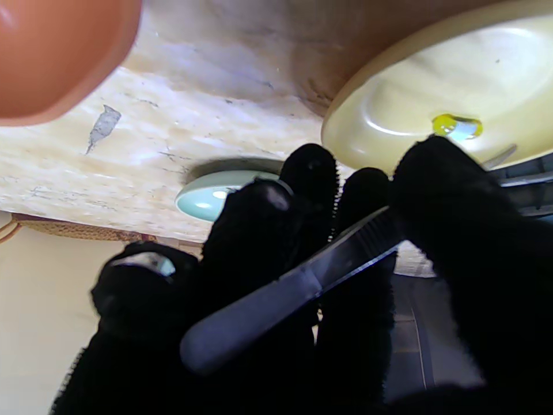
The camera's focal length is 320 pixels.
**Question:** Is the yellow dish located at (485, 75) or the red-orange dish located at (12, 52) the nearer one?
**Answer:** red-orange dish

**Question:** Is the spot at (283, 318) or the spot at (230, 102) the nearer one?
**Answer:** spot at (283, 318)

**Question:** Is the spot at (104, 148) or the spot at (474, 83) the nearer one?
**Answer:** spot at (474, 83)

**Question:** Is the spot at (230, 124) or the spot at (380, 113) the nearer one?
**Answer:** spot at (380, 113)

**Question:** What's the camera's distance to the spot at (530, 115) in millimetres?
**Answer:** 128

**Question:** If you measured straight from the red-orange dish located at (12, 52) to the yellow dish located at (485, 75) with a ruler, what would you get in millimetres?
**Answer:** 148

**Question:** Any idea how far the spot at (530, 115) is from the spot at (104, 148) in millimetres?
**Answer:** 214

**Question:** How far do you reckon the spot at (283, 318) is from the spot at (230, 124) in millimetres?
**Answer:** 112

